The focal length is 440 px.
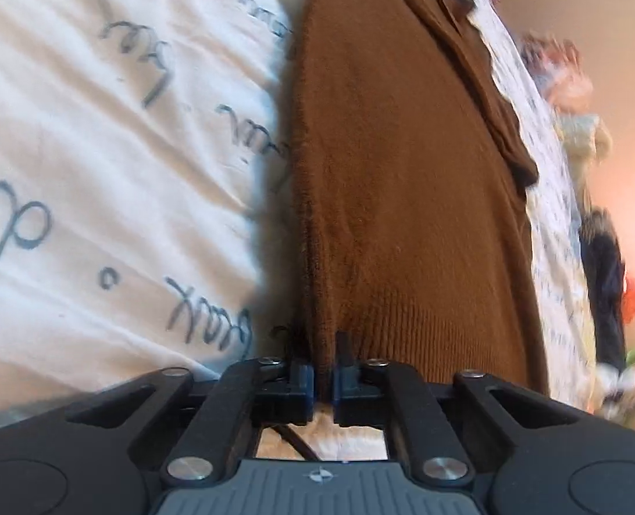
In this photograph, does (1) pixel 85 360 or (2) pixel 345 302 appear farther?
(2) pixel 345 302

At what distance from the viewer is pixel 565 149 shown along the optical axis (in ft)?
3.42

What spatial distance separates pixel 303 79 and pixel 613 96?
2.50 m

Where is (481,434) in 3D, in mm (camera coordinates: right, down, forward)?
(33, 35, 77)

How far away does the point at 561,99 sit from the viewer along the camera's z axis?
1.10 metres

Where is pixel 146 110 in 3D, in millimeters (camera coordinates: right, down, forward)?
(-50, -42, 114)

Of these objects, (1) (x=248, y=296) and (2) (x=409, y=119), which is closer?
(1) (x=248, y=296)

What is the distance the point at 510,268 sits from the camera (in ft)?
1.17

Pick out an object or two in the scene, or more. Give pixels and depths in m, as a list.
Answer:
- bed (35, 114): 0.086 m
- brown sweater (401, 178): 0.221 m

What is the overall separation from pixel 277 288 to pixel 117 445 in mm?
84

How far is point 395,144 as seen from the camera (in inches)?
8.81

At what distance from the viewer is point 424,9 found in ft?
1.13

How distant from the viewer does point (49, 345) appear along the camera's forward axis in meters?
0.08

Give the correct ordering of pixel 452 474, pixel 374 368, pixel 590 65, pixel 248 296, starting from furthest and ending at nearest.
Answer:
pixel 590 65 > pixel 248 296 > pixel 374 368 > pixel 452 474

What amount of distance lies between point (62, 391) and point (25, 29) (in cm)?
9.2

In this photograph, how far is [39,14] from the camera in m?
0.09

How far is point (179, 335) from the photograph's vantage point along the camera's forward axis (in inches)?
4.35

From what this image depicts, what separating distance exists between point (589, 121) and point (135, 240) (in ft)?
4.21
